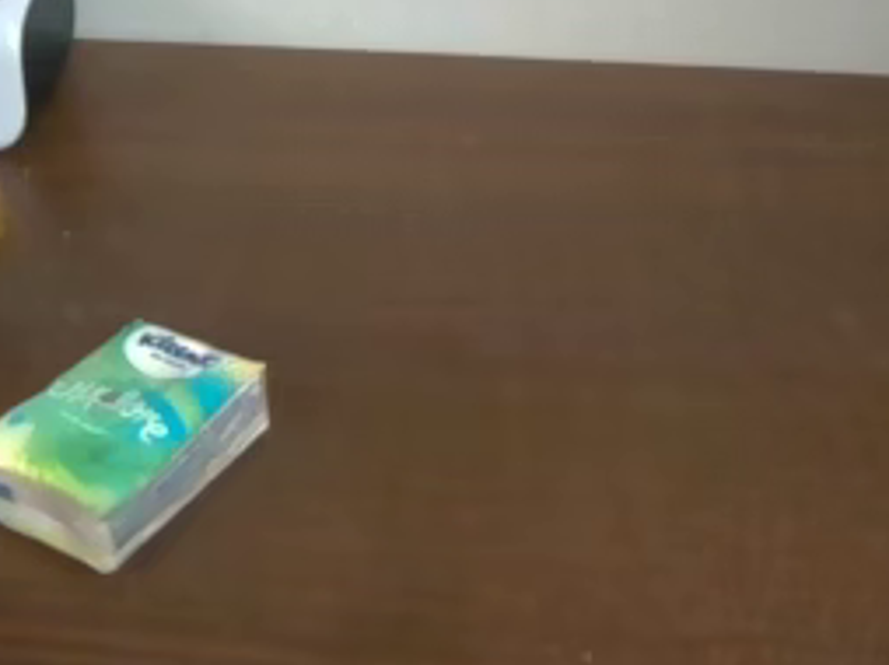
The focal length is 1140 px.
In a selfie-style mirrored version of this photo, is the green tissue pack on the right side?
yes

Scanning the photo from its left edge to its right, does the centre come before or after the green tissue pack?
after

